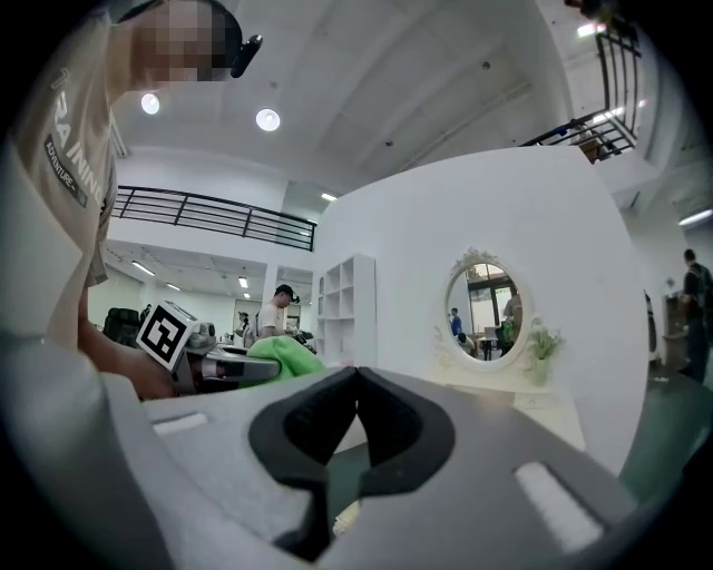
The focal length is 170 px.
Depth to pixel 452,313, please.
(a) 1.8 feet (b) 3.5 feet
(b) 3.5 feet
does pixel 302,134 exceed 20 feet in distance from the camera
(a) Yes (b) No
(b) No
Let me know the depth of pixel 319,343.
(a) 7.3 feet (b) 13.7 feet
(a) 7.3 feet
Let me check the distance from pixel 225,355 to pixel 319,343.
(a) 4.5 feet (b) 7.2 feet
(b) 7.2 feet
